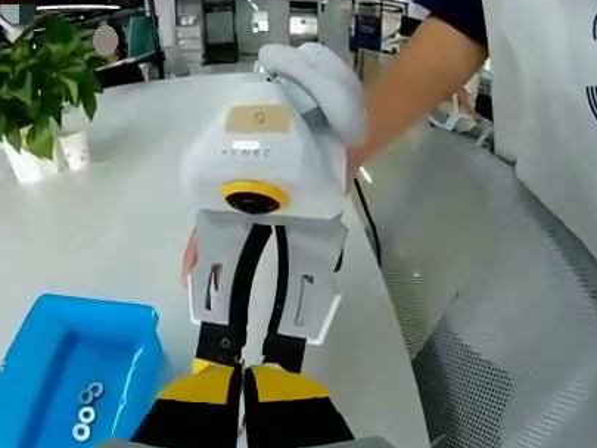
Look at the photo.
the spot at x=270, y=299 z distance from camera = 11.9 inches
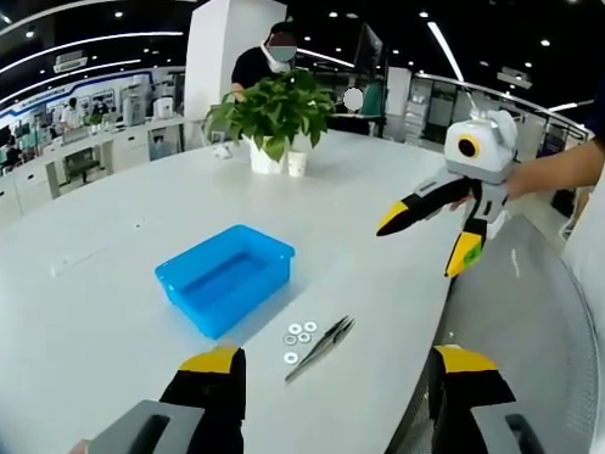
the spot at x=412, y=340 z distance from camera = 11.0 inches
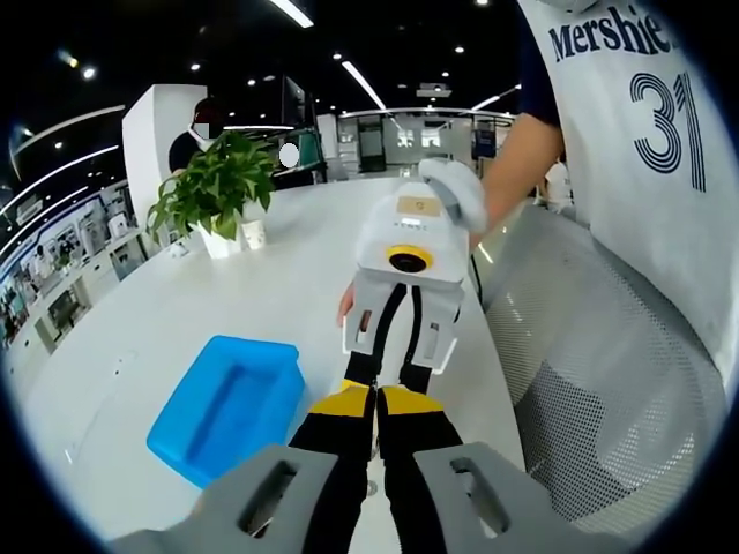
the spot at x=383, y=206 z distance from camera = 5.6 inches
